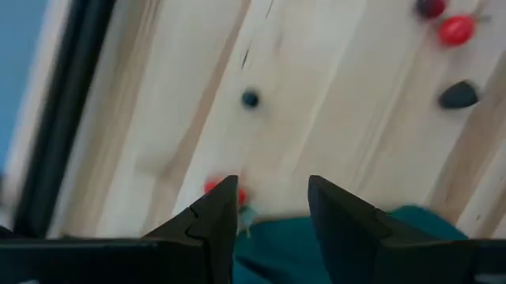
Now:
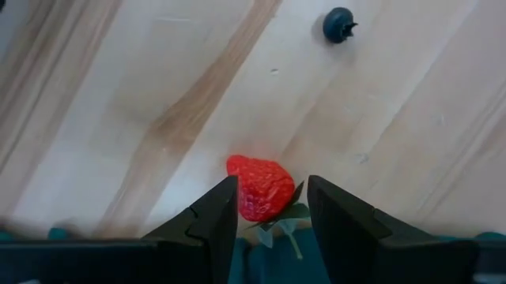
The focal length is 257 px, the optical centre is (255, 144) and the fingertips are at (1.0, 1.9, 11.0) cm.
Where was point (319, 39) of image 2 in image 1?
[244, 106]
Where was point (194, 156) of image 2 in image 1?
[185, 188]
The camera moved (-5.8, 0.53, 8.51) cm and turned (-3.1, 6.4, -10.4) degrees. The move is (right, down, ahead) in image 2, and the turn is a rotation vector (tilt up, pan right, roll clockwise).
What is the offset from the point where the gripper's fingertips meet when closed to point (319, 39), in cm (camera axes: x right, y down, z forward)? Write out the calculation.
Match in image 1: (244, 106)
Lens distortion: small
Corrected for the turn = (244, 106) rotated by (3.1, -6.4, 10.4) degrees = (223, 87)
Shift in x = 223 − 319 = -96 px
Pixels from centre = 223 − 255 = -32 px
Depth = (focal length × move right − pixels from centre × move ahead) / shift = (257 × (-5.8) − (-32) × 8.51) / (-96) = (-1490.6 − (-272.32)) / (-96) = -1218.28 / (-96) = 12.7 cm
Right of the camera = (x − centre x) × depth / focal length = (319 − 255) × 12.7 / 257 = 3.2 cm
Down from the camera = (y − centre y) × depth / focal length = (39 − 144) × 12.7 / 257 = -5.2 cm
Offset = (right, down, depth) − fingertips = (3.2, -5.2, 12.7) − (1.0, 1.9, 11.0) = (2.2, -7.1, 1.7) cm
Would closing now pinch that exact spot? no
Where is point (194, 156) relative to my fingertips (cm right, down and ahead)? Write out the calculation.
Match in image 1: (185, 188)
Lens distortion: small
Corrected for the turn = (185, 188) rotated by (3.1, -6.4, 10.4) degrees = (148, 159)
Shift in x = 148 − 194 = -46 px
Pixels from centre = 148 − 255 = -107 px
Depth = (focal length × move right − pixels from centre × move ahead) / shift = (257 × (-5.8) − (-107) × 8.51) / (-46) = (-1490.6 − (-910.57)) / (-46) = -580.03 / (-46) = 12.6 cm
Right of the camera = (x − centre x) × depth / focal length = (194 − 255) × 12.6 / 257 = -3.0 cm
Down from the camera = (y − centre y) × depth / focal length = (156 − 144) × 12.6 / 257 = 0.6 cm
Offset = (right, down, depth) − fingertips = (-3.0, 0.6, 12.6) − (1.0, 1.9, 11.0) = (-4.0, -1.3, 1.6) cm
Would closing now pinch that exact spot? no
